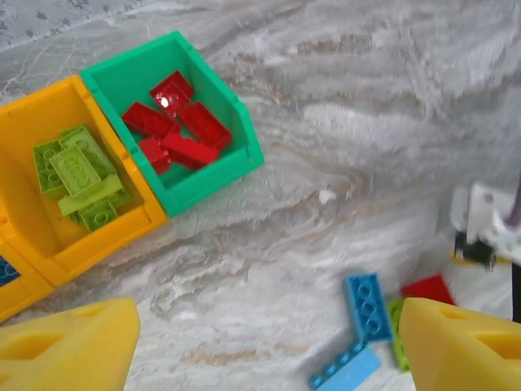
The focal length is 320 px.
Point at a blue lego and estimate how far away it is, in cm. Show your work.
Location: (362, 291)
Endpoints: (358, 275), (376, 341)
Span in pixels = √((376 − 358)² + (341 − 275)²) = 68 px
True span ≈ 6.2 cm
Depth = focal length × true span ÷ span in pixels = 320 × 6.2 ÷ 68 = 29.2 cm
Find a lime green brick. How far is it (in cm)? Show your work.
Location: (395, 305)
Endpoints: (395, 300), (400, 367)
Span in pixels = √((400 − 395)² + (367 − 300)²) = 67 px
True span ≈ 6.1 cm
Depth = focal length × true span ÷ span in pixels = 320 × 6.1 ÷ 67 = 29.1 cm
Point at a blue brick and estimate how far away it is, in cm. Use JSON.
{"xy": [6, 272], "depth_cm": 30.3}
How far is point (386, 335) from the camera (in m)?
0.301
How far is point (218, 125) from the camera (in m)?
0.380
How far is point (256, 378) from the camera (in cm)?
29.9
